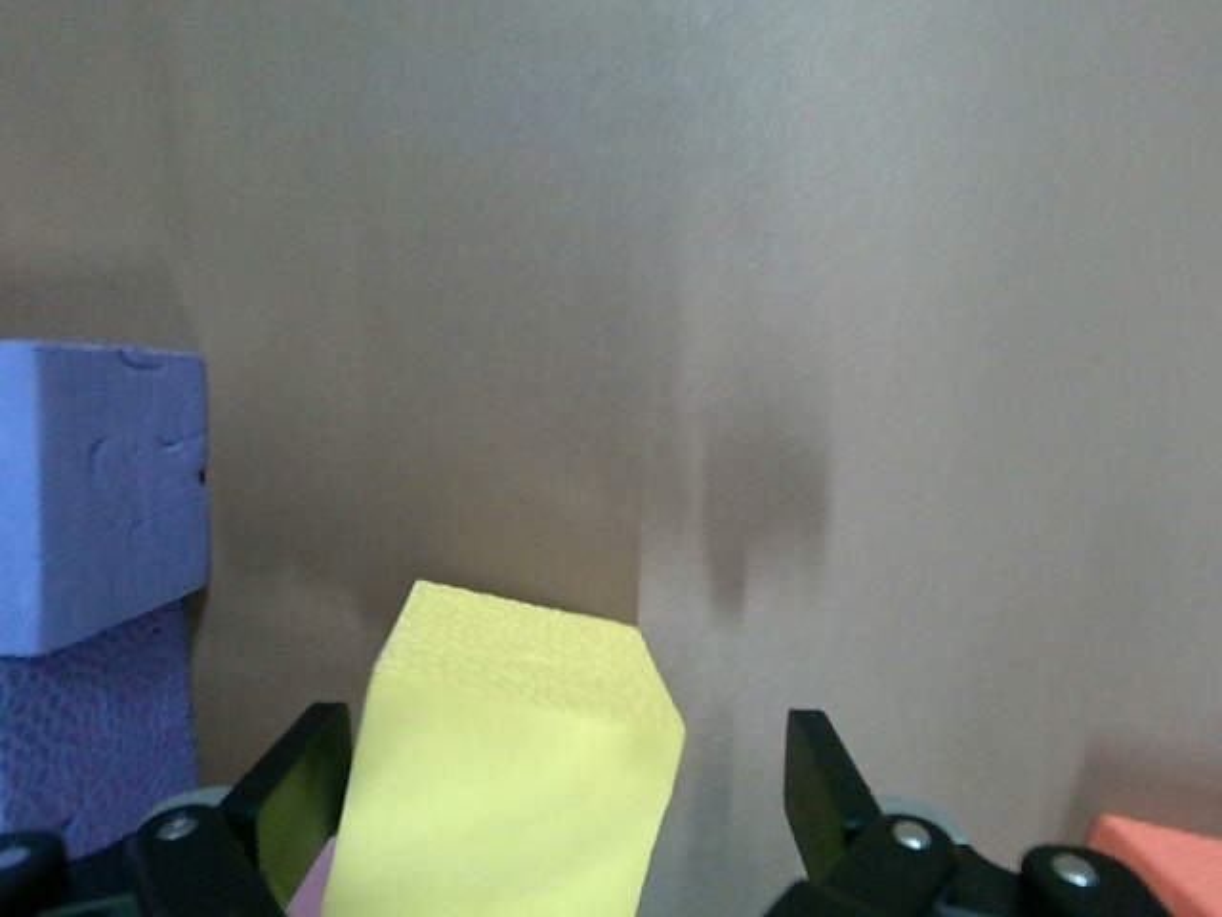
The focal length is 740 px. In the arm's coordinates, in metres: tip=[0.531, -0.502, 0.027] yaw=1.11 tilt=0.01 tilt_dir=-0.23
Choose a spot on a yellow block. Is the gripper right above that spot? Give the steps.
Yellow block: pixel (516, 765)
Where the gripper would land: (570, 746)
Gap right in the image ≈ -0.007 m
Gap up in the image ≈ 0.014 m (as if seen from straight overhead; perspective puts the point's pixel below the landing spot)
Image right, in the arm's axes = (cos(yaw), sin(yaw)) = (cos(1.11), sin(1.11)) = (0.445, 0.896)
Image up, in the arm's axes = (-sin(yaw), cos(yaw)) = (-0.896, 0.445)
Move = gap right × image right + gap up × image up = -0.007 × (0.445, 0.896) + 0.014 × (-0.896, 0.445) = (-0.016, 0.000) m
Goal = tip + move = (0.531, -0.502) + (-0.016, 0.000) = (0.515, -0.502) m
Length of the move = √((-0.016)² + 0.000²) = 0.016 m
Lined up (within 0.02 m)? 0.016 < 0.02, so yes
